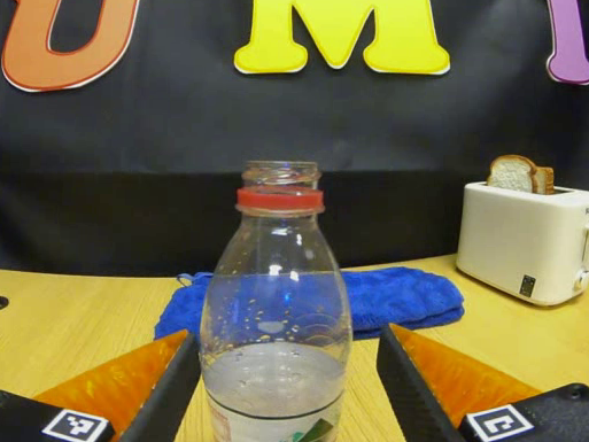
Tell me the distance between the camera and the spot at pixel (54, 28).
43.2 cm

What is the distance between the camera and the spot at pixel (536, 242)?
36.4 cm

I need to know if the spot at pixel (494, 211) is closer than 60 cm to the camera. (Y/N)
Y

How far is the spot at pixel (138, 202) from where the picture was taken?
49.6 cm

